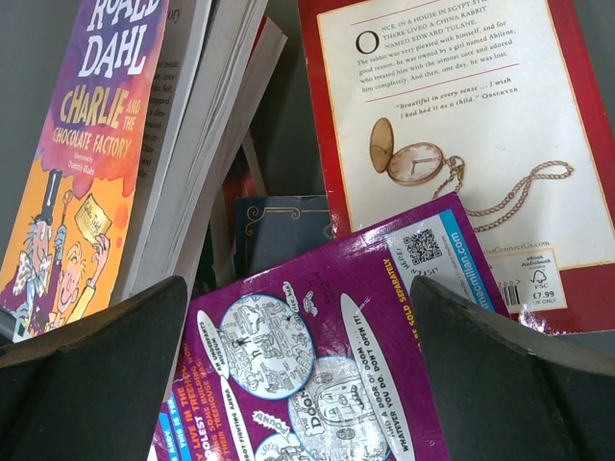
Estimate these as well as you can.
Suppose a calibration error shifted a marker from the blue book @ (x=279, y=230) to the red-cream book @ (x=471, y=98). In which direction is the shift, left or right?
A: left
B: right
B
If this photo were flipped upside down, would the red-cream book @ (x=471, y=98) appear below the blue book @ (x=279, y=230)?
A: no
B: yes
B
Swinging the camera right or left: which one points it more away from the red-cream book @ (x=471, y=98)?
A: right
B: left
B
